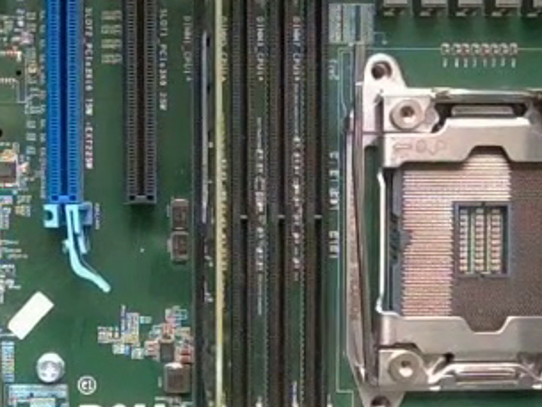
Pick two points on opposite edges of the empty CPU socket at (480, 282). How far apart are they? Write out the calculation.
Physical size ≈ 8.4 cm
Opposite edges: (479, 92), (482, 394)
Size in pixels = √((482 − 479)² + (394 − 92)²) = 302 px
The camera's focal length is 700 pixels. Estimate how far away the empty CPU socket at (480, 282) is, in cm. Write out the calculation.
Distance from the camera = focal length × physical size ÷ size in pixels = 700 × 8.4 ÷ 302 = 19.5 cm
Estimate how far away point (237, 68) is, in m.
0.193
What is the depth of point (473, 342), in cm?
19.3
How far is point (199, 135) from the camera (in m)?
0.194
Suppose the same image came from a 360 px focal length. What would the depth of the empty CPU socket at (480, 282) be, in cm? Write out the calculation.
Distance from the camera = focal length × physical size ÷ size in pixels = 360 × 8.4 ÷ 302 = 10.0 cm
